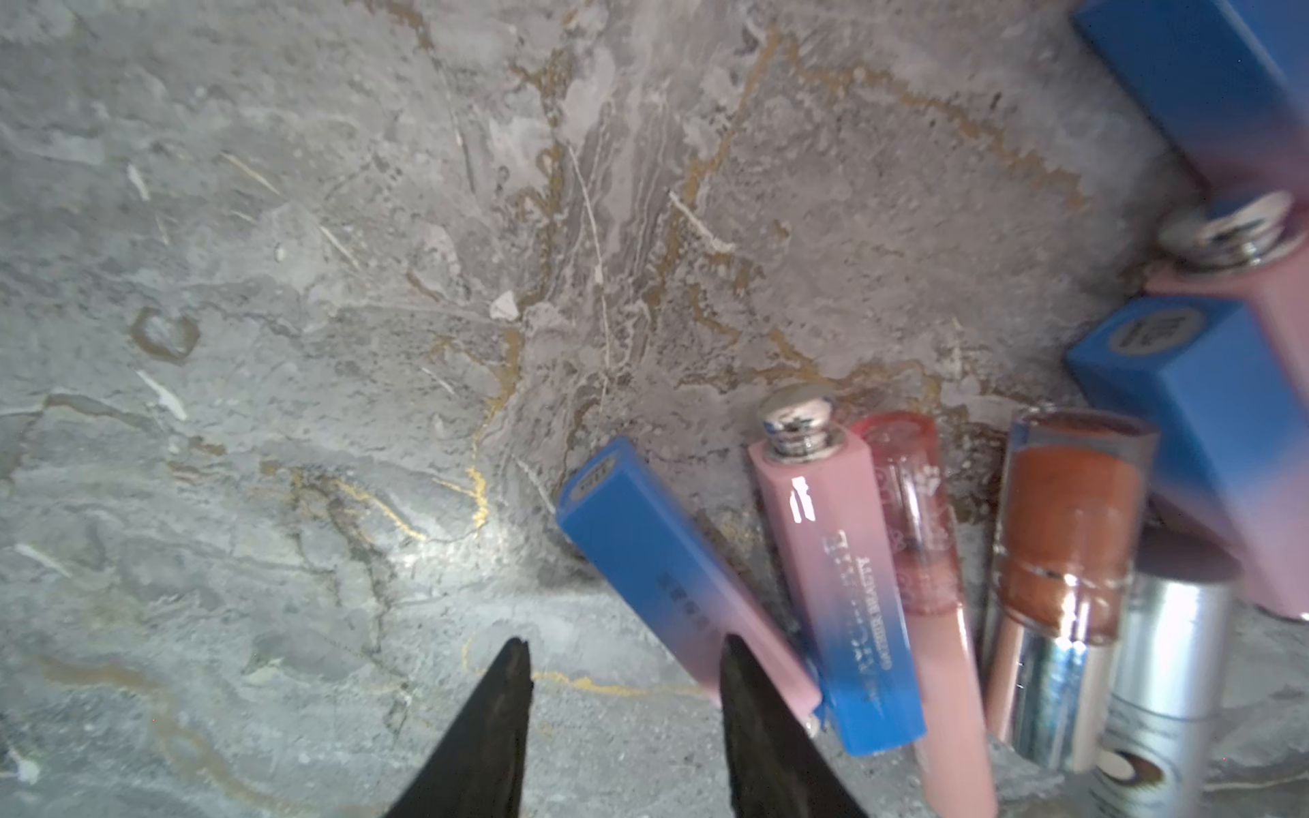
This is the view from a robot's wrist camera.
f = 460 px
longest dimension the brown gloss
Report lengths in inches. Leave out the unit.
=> 3.3
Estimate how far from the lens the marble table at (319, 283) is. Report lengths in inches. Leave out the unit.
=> 4.0
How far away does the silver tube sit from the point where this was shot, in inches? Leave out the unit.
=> 4.2
